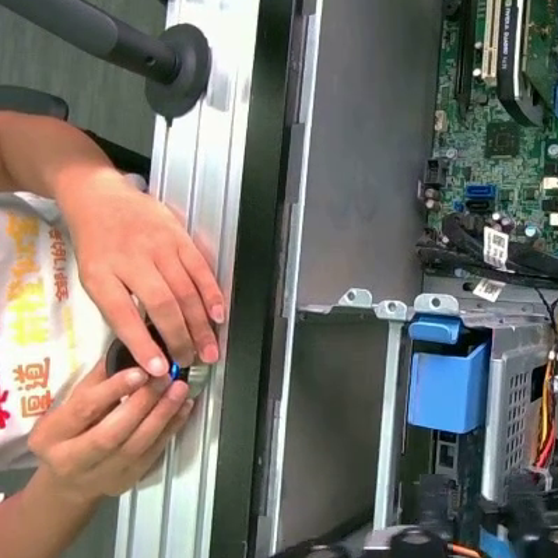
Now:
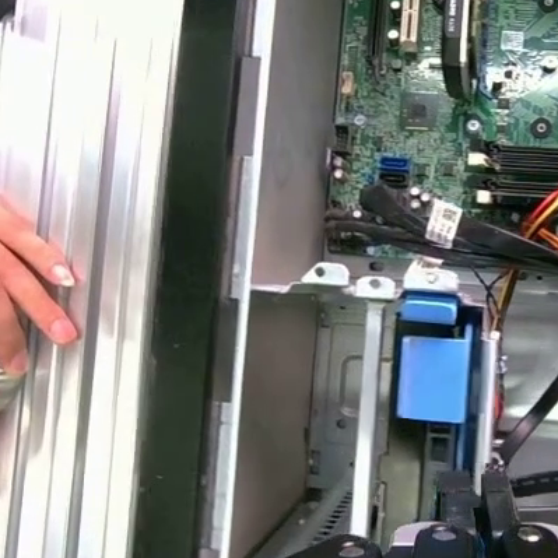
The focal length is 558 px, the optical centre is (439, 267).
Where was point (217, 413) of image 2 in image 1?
[271, 408]
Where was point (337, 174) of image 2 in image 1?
[429, 204]
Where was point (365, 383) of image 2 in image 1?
[387, 393]
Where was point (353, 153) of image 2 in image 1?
[445, 184]
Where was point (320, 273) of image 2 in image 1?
[351, 297]
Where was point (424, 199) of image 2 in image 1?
[504, 223]
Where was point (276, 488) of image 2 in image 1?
[364, 481]
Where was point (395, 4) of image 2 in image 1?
[478, 45]
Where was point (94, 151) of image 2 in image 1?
hidden
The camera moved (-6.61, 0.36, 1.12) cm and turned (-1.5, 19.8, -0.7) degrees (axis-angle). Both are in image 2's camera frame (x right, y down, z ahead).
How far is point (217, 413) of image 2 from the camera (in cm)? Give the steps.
Match in image 1: (271, 408)
Lens distortion: small
With the camera's turn undone = (271, 408) rotated by (1.5, -19.8, 0.7) degrees = (25, 414)
Disparity in x = 25 − 217 = -192 px
Pixels from centre = 25 − 439 = -414 px
Depth = (focal length × move right − pixels from centre × move ahead) / disparity = (558 × (-6.61) − (-414) × 1.12) / (-192) = (-3688.38 − (-463.68)) / (-192) = -3224.7 / (-192) = 16.8 cm
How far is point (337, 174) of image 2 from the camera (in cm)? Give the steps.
Match in image 1: (429, 204)
Lens distortion: small
With the camera's turn undone = (429, 204) rotated by (1.5, -19.8, 0.7) degrees = (227, 183)
Disparity in x = 227 − 337 = -110 px
Pixels from centre = 227 − 439 = -212 px
Depth = (focal length × move right − pixels from centre × move ahead) / disparity = (558 × (-6.61) − (-212) × 1.12) / (-110) = (-3688.38 − (-237.44)) / (-110) = -3450.94 / (-110) = 31.4 cm
